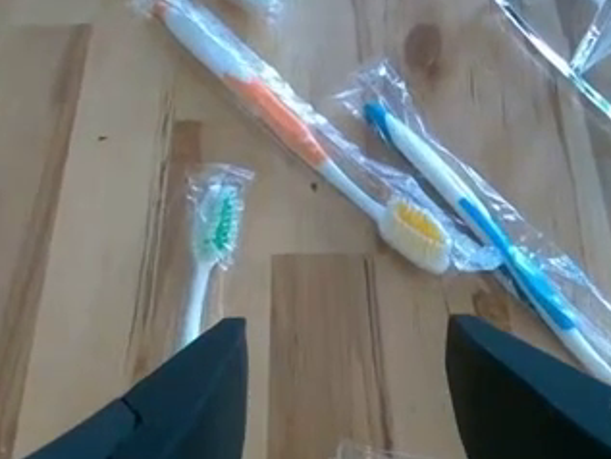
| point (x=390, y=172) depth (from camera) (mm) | 248 |
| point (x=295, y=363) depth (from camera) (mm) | 220 |
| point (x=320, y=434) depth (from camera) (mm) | 208 |
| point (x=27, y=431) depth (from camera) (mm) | 211 |
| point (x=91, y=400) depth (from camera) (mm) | 216 |
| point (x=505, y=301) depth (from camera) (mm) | 228 |
